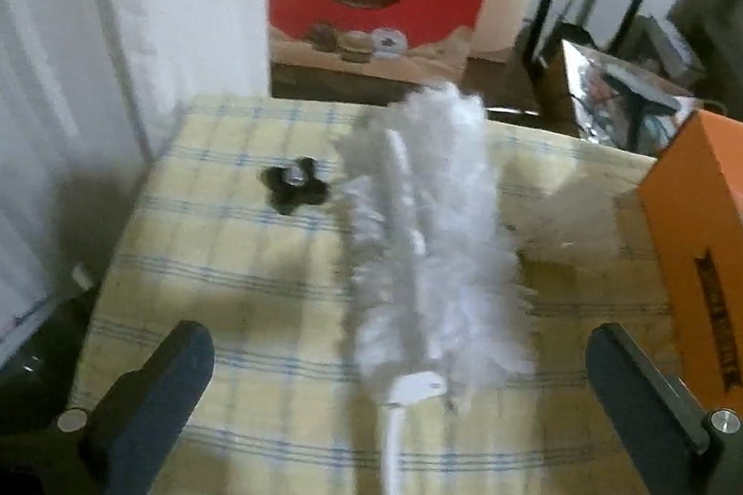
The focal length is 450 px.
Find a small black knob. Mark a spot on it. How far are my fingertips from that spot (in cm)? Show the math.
Where the fingertips would meet: at (397, 314), depth ≈ 13.1 cm
Small black knob: at (294, 185), depth ≈ 27.7 cm
Ahead = object depth - fingertip depth = 27.7 - 13.1 = 14.6 cm
Right of the fingertips ≈ -6.6 cm
Down from the fingertips ≈ -4.3 cm
Straight-line distance = sqrt(ahead^2 + right^2 + down^2) = sqrt(14.6^2 + (-6.6)^2 + (-4.3)^2) = 16.6 cm
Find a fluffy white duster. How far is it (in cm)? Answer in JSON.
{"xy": [439, 239], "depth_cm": 21.7}
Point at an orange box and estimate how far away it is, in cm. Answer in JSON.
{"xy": [735, 254], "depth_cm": 21.3}
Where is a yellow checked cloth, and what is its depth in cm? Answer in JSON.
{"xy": [272, 456], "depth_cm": 18.8}
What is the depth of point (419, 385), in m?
0.196
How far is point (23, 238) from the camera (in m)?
0.311
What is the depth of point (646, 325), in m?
0.263
